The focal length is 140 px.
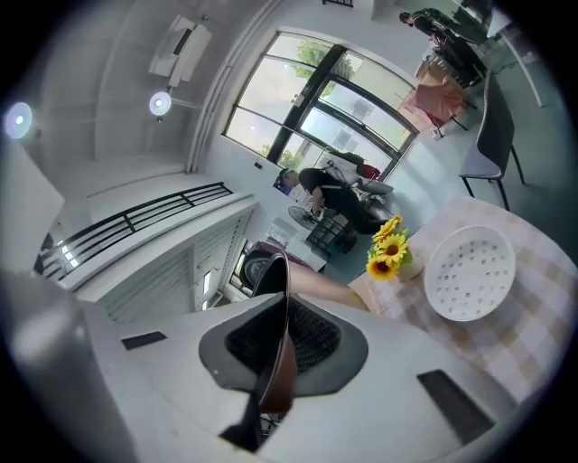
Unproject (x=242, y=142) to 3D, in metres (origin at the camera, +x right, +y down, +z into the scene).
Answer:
(-1.237, -2.322, 3.213)

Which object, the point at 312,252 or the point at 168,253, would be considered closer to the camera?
the point at 168,253

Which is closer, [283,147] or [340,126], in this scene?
[340,126]

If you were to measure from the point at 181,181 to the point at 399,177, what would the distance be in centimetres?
517.5

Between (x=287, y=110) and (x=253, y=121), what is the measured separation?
929mm

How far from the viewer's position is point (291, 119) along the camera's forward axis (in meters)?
2.715

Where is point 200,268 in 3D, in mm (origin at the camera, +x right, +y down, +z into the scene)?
(-2129, 957, 2922)

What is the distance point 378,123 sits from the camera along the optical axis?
214.9 cm

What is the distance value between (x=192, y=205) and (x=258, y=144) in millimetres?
2191

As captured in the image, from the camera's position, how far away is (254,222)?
3.842m

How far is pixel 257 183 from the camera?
3414 millimetres

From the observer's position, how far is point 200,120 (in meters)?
2.314

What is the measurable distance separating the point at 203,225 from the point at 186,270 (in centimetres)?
139.5

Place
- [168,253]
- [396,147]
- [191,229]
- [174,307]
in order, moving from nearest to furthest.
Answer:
[168,253] → [191,229] → [396,147] → [174,307]

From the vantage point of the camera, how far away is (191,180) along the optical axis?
3102 mm

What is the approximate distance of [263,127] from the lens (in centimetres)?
293.3

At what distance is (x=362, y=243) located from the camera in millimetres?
2499

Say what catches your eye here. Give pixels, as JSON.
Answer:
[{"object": "white perforated steamer tray", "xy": [469, 270]}]
